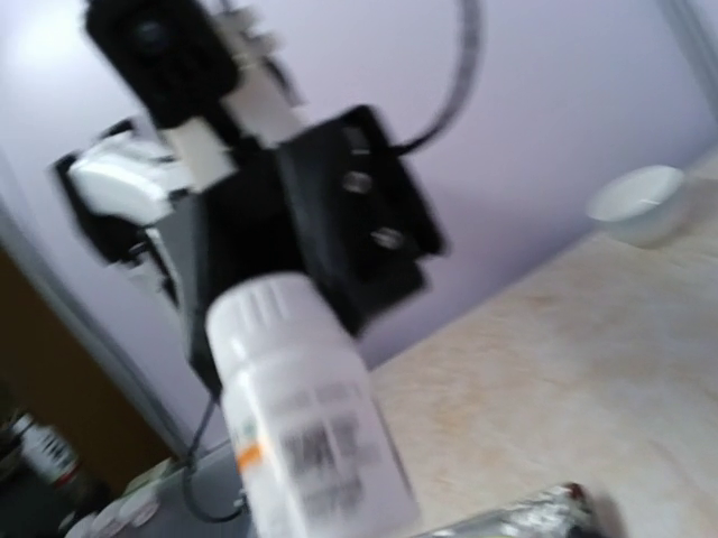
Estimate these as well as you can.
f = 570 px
**Less than 200 centimetres from the camera: is that where the surface at column 104, row 269 is?**
Yes.

**Less than 60 centimetres from the camera: is that where the surface at column 98, row 129 is?**
No.

**Less than 47 centimetres from the camera: is that where the surface at column 679, row 75 is?**
No.

**Less than 100 centimetres from the camera: is that where the surface at column 109, row 309 is?**
Yes.

**Less than 10 centimetres from the camera: is that where the surface at column 199, row 174 is?**
No.

